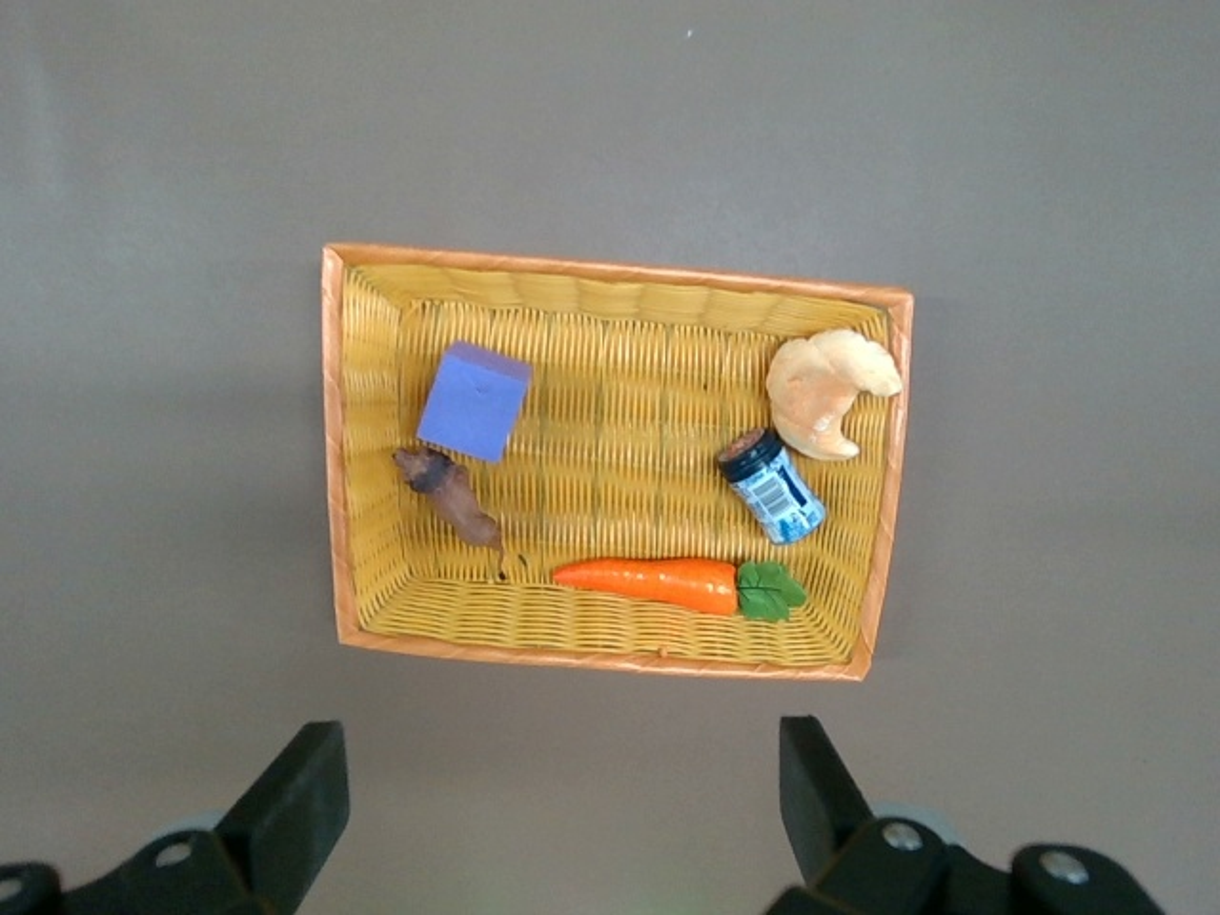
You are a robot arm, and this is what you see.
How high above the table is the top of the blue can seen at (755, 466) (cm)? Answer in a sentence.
It reaches 4.7 cm.
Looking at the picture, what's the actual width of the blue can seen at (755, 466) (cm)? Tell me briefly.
Just about 4.2 cm.
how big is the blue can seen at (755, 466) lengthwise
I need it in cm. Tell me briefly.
close to 8.4 cm
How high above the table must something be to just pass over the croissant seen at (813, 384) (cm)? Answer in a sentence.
It reaches 7.1 cm.
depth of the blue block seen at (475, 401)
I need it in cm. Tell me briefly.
Roughly 49.4 cm.
